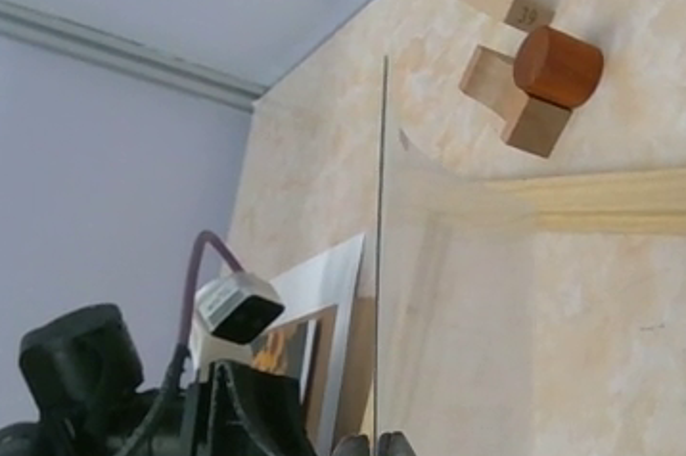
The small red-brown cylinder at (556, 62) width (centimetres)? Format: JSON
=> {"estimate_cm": 3.8}
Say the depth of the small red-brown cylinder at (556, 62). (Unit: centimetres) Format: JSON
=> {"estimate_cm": 36.5}
